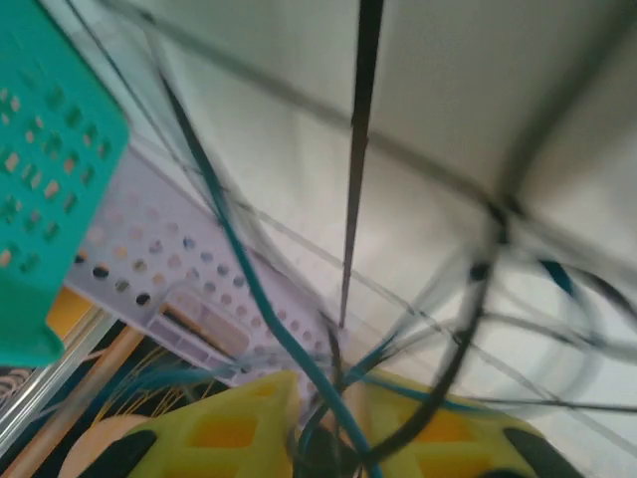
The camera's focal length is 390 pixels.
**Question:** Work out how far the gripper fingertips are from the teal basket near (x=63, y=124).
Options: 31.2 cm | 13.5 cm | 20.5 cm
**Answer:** 13.5 cm

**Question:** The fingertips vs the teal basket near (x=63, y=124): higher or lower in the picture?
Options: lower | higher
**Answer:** lower

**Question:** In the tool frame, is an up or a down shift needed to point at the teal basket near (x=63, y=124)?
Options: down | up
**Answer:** up

